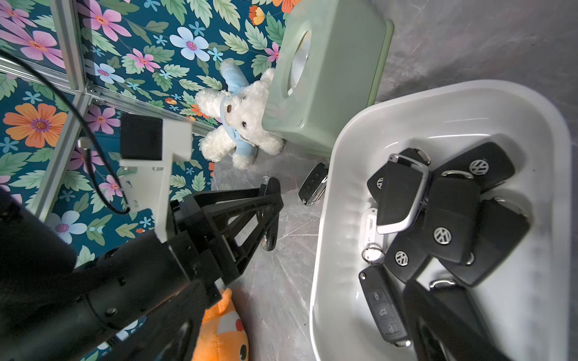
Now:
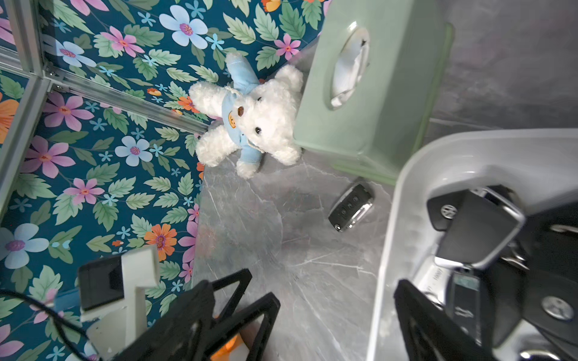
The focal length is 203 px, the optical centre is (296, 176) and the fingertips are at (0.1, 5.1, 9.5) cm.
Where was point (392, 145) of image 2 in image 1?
[335, 124]
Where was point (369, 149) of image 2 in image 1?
[306, 124]
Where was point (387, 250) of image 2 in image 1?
[325, 204]
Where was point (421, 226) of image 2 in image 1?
[361, 193]
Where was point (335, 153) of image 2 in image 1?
[286, 131]
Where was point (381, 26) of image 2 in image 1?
[319, 26]
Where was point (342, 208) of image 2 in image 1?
[307, 185]
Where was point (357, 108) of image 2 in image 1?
[300, 93]
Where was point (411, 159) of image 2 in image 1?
[342, 131]
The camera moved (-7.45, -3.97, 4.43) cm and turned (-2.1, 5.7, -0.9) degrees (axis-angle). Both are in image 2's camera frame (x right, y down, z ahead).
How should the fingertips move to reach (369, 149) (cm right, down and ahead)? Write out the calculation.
Same point in image 1: (306, 124)
Lens distortion: small
With the camera's turn undone = (306, 124) rotated by (2.1, -5.7, 0.9) degrees = (287, 116)
Disparity in x = 287 - 369 = -82 px
Pixels from centre = 287 - 296 = -9 px
Depth = (focal length × move right - pixels from centre × move ahead) / disparity = (203 × (-7.45) - (-9) × 4.43) / (-82) = (-1512.35 - (-39.87)) / (-82) = -1472.48 / (-82) = 18.0 cm
Right of the camera ≈ 6.4 cm
Down from the camera ≈ -2.2 cm
From the fingertips = (right, down, depth) - fingertips = (6.4, -2.2, 18.0) - (0.1, 5.1, 9.5) = (6.3, -7.3, 8.5) cm
Is that point where the fingertips would close? no
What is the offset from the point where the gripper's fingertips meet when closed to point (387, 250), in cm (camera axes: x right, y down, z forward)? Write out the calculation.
Same point in image 1: (325, 204)
Lens distortion: small
With the camera's turn undone = (325, 204) rotated by (2.1, -5.7, 0.9) degrees = (304, 197)
Disparity in x = 304 - 387 = -83 px
Pixels from centre = 304 - 296 = 8 px
Depth = (focal length × move right - pixels from centre × move ahead) / disparity = (203 × (-7.45) - 8 × 4.43) / (-83) = (-1512.35 - 35.44) / (-83) = -1547.79 / (-83) = 18.6 cm
Right of the camera ≈ 8.4 cm
Down from the camera ≈ 6.4 cm
From the fingertips = (right, down, depth) - fingertips = (8.4, 6.4, 18.6) - (0.1, 5.1, 9.5) = (8.3, 1.3, 9.1) cm
Is that point where the fingertips would close? no
